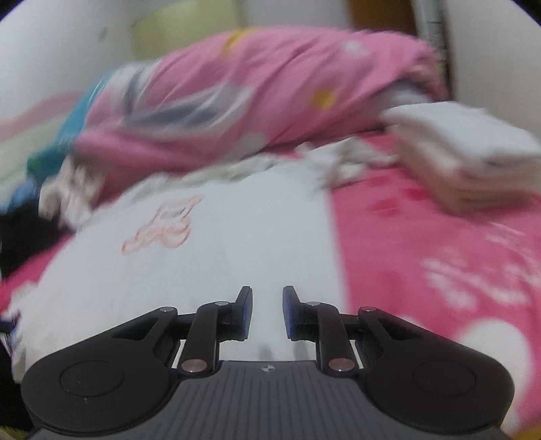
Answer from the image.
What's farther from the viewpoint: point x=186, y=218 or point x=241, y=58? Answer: point x=241, y=58
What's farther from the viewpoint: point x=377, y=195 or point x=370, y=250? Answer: point x=377, y=195
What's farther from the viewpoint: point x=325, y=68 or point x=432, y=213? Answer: point x=325, y=68
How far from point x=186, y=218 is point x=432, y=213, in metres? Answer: 0.396
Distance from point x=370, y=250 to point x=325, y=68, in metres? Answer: 0.524
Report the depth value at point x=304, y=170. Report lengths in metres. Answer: 0.434
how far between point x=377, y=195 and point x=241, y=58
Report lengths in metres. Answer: 0.484
